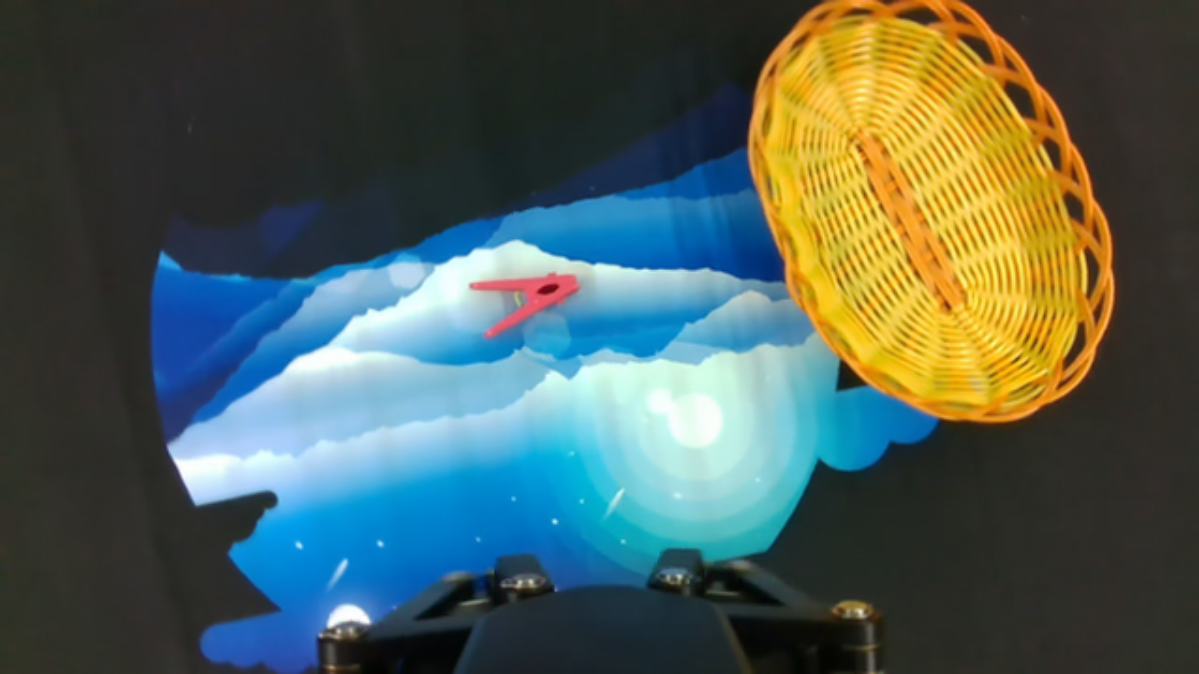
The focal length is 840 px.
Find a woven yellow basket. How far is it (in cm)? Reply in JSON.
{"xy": [939, 223], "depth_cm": 43.2}
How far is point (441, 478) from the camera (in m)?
0.45
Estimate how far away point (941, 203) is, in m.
0.43
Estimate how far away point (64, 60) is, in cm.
45.7
